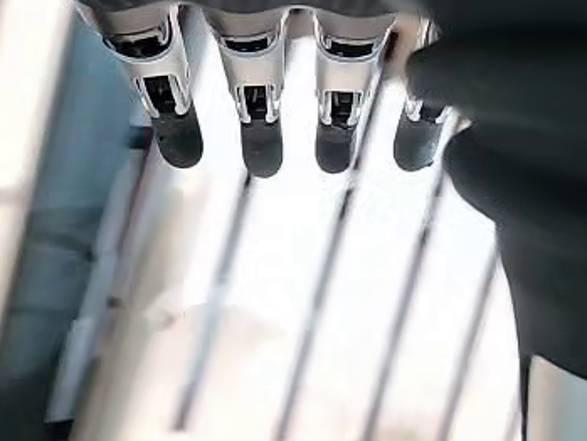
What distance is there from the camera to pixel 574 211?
0.205 ft

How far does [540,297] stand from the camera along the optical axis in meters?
0.072

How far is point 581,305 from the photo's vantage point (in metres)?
0.068

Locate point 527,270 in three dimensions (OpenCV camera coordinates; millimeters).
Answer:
(33, 7, 72)

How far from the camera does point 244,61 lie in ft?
0.475

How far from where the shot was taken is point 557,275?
0.225ft

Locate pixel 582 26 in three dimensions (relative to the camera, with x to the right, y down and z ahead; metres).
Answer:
(0.029, -0.019, 0.055)

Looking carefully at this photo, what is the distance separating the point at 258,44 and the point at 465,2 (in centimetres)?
8.5

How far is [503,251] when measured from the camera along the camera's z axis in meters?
0.077

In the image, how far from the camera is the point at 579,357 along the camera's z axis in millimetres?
71

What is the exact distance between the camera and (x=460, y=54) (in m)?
0.063

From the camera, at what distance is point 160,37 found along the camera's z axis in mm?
121

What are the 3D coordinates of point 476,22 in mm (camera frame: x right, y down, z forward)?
(20, -21, 61)
